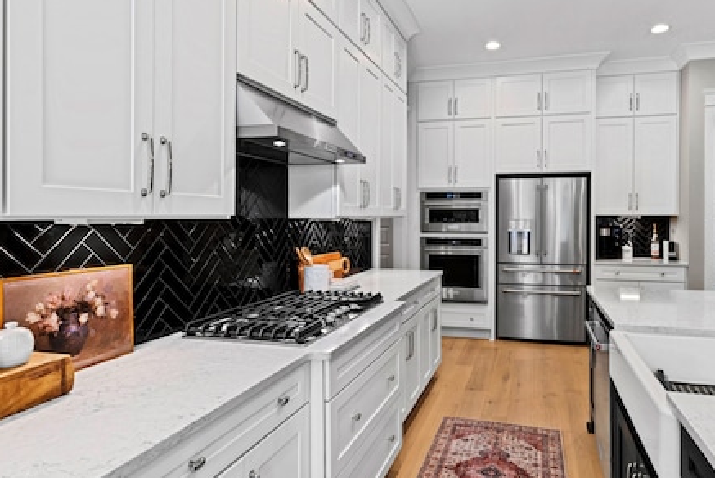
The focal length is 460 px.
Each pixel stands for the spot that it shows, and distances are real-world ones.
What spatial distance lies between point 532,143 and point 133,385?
4082mm

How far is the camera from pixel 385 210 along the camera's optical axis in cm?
339

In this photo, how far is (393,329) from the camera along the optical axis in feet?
7.45

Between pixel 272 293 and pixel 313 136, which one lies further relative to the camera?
pixel 272 293

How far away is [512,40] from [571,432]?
3.11 m

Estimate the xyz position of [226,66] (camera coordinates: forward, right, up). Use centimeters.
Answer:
(161, -44, 60)

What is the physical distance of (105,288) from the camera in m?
1.54

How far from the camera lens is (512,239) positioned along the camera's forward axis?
14.6 ft

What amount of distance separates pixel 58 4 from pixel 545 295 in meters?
4.29

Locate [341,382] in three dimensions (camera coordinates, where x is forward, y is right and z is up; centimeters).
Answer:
(168, -5, -50)

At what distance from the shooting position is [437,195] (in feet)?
15.7

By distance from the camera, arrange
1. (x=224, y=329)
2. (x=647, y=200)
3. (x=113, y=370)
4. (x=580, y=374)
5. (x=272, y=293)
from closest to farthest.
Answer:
1. (x=113, y=370)
2. (x=224, y=329)
3. (x=272, y=293)
4. (x=580, y=374)
5. (x=647, y=200)

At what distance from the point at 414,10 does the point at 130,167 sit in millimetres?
2754

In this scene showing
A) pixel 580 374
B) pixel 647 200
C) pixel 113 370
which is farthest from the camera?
pixel 647 200

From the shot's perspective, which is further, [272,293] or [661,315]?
[272,293]

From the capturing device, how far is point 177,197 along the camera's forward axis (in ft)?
4.73

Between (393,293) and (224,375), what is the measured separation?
1426 millimetres

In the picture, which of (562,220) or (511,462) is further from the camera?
(562,220)

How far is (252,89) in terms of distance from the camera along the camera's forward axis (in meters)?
1.82

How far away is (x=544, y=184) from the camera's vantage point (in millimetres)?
4307

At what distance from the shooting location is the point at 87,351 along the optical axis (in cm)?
146

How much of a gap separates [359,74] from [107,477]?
7.99 feet

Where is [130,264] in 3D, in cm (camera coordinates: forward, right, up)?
(165, -75, -8)
